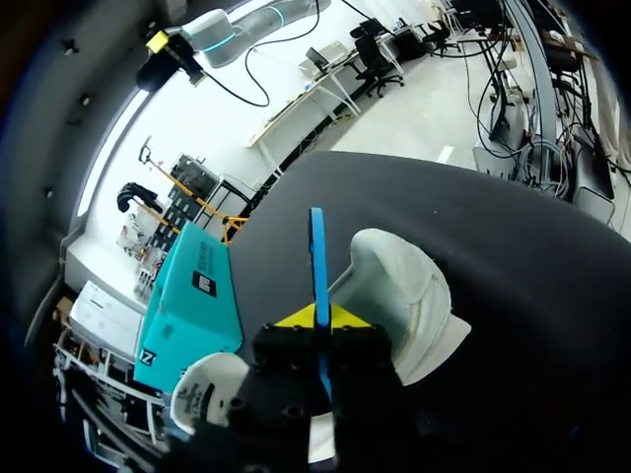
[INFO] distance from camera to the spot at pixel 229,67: 204cm
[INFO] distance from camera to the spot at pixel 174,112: 199cm
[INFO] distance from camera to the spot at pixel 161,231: 223cm
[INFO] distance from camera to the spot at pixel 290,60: 236cm
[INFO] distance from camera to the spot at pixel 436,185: 23cm
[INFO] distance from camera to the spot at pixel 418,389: 12cm
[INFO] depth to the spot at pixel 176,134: 213cm
